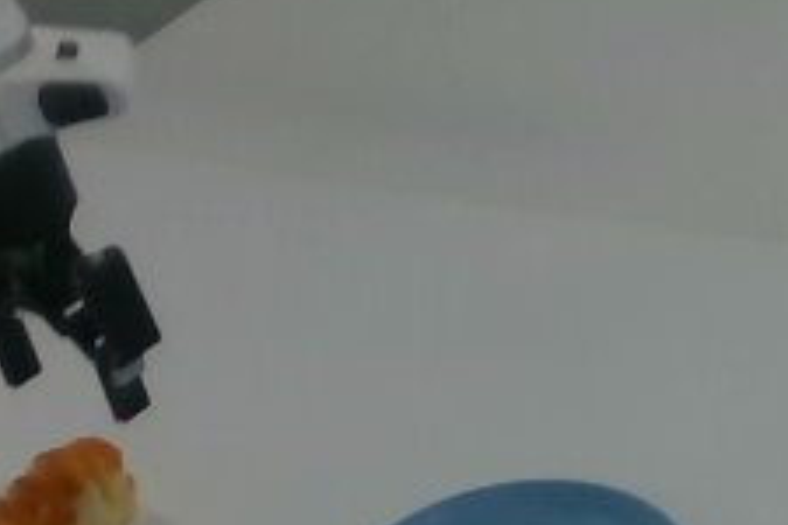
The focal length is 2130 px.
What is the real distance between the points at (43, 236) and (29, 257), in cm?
1.9
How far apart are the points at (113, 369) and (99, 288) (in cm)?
5.6
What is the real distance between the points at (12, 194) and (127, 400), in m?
0.131
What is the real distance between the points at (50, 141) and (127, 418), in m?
0.157
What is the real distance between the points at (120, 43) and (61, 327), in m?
0.153
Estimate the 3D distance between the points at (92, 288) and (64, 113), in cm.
9.2
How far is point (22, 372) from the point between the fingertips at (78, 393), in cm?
4.4
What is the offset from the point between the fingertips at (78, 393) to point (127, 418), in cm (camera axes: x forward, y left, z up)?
-3.3, -3.6, -1.3
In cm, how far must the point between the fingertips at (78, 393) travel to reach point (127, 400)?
5.8
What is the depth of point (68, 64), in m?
1.067
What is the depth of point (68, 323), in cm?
112.4
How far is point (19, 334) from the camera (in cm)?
120.2
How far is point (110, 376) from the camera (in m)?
1.141
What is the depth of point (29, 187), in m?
1.091
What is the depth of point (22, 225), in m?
1.094
